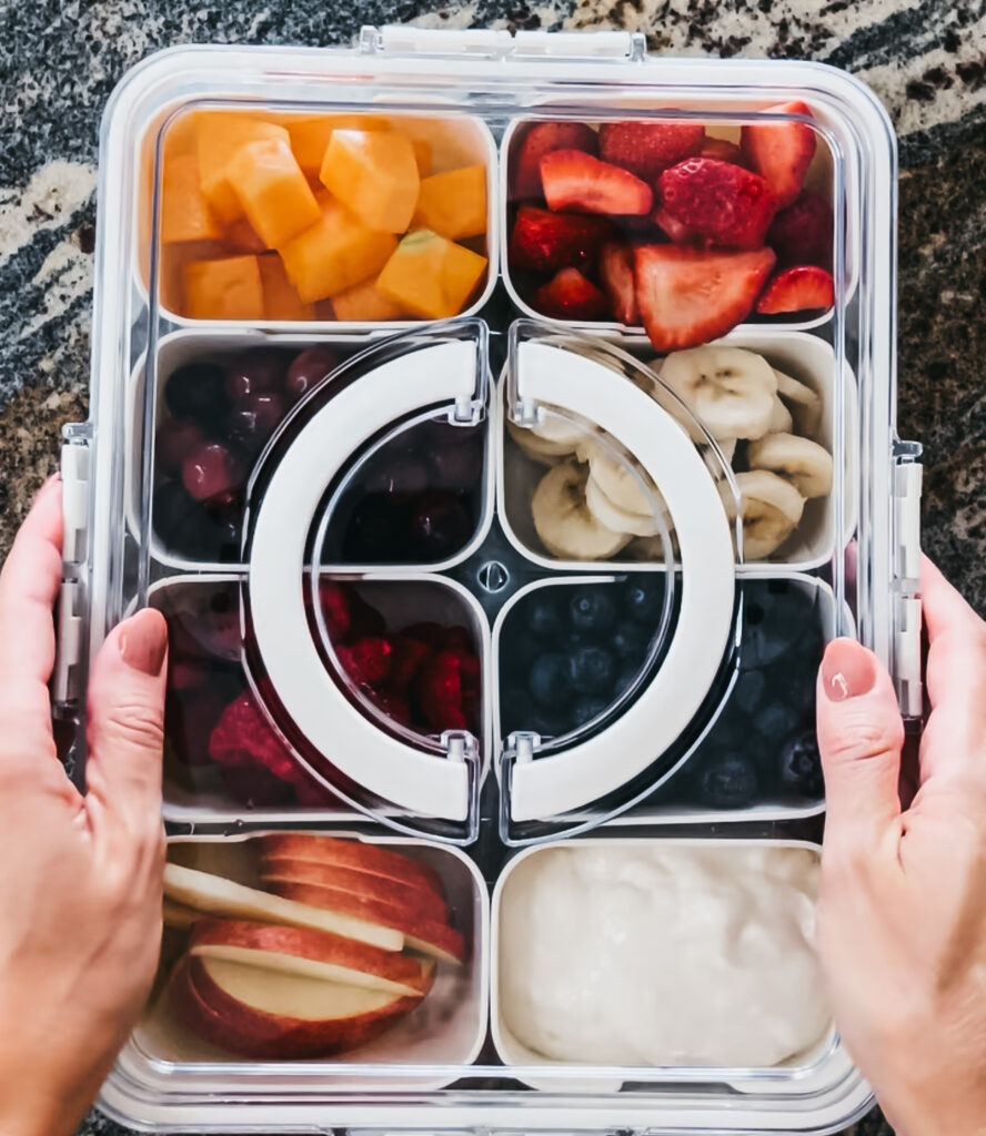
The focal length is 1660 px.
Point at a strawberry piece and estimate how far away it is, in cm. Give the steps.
Location: (695, 292)
Opposite edges: (639, 304), (768, 273)
Size in the image = sqrt((768 - 639)^2 + (304 - 273)^2) = 133 px
Physical size: about 3.7 cm
Depth = focal length * physical size / size in the image = 1660 * 3.7 / 133 = 46.2 cm
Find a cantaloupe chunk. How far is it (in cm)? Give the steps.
Location: (334, 253)
Opposite edges: (288, 275), (391, 233)
Size in the image = sqrt((391 - 288)^2 + (275 - 233)^2) = 111 px
Physical size: about 3.0 cm
Depth = focal length * physical size / size in the image = 1660 * 3.0 / 111 = 44.9 cm
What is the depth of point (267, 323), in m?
0.457
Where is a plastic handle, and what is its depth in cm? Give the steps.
Location: (287, 576)
Opposite edges: (344, 773), (351, 385)
Size in the image = sqrt((351 - 344)^2 + (773 - 385)^2) = 388 px
Physical size: about 10.6 cm
Depth = focal length * physical size / size in the image = 1660 * 10.6 / 388 = 45.4 cm
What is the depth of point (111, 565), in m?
0.461
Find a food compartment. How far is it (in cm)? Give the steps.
Location: (317, 215)
Opposite edges: (139, 211), (494, 219)
Size in the image = sqrt((494 - 139)^2 + (219 - 211)^2) = 355 px
Physical size: about 9.8 cm
Depth = focal length * physical size / size in the image = 1660 * 9.8 / 355 = 45.8 cm
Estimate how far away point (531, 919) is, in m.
0.467
